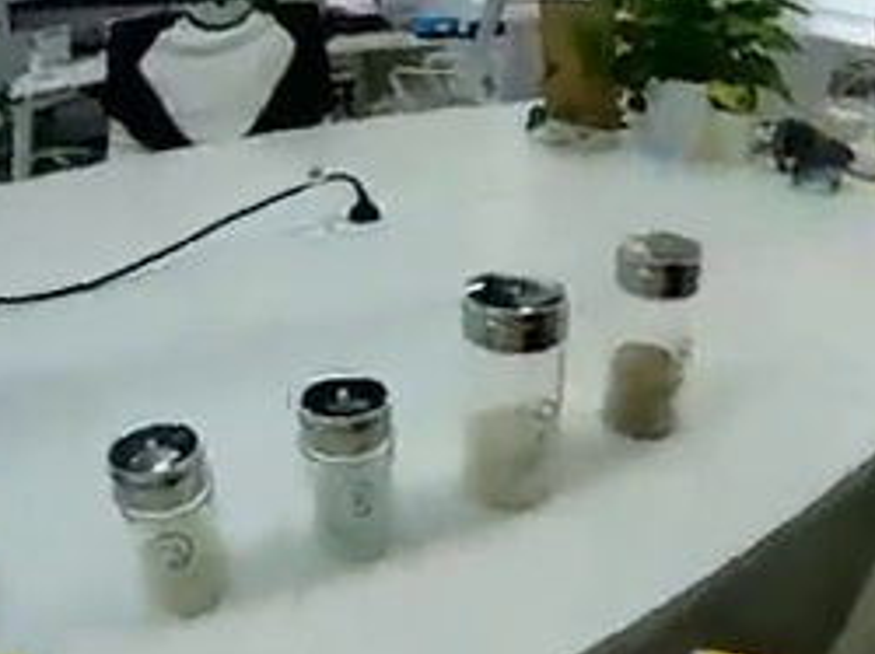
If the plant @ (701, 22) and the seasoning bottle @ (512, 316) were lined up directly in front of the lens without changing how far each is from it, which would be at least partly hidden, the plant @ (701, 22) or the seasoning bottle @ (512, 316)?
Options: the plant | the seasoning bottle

the plant

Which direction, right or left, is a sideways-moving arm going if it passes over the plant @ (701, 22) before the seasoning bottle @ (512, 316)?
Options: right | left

left

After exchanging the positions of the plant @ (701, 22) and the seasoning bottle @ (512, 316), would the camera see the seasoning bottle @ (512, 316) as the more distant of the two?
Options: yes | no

yes

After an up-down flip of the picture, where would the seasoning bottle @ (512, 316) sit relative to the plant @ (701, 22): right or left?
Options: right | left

left

